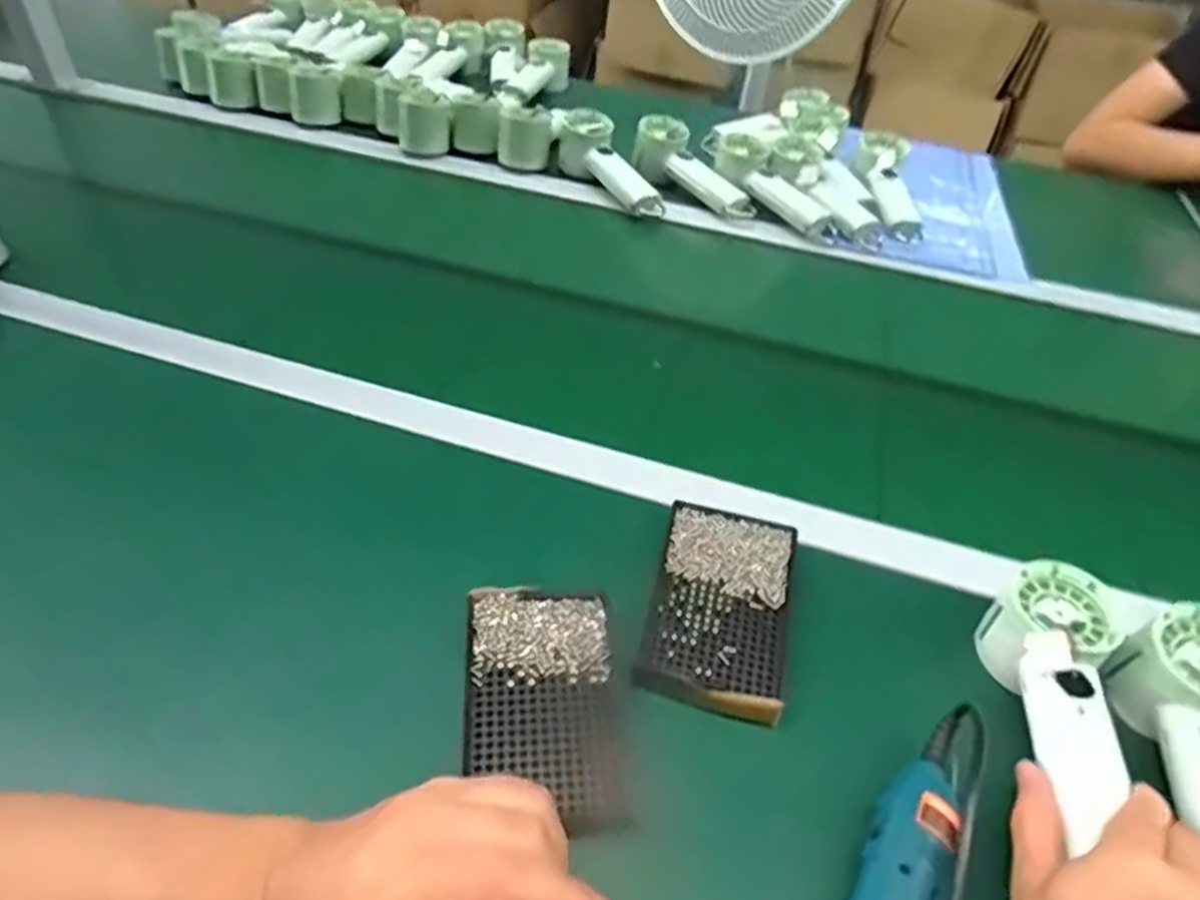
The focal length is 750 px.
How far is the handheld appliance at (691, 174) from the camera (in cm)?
95.1
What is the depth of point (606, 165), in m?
0.88
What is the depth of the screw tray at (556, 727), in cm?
42.6
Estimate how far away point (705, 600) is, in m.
0.47
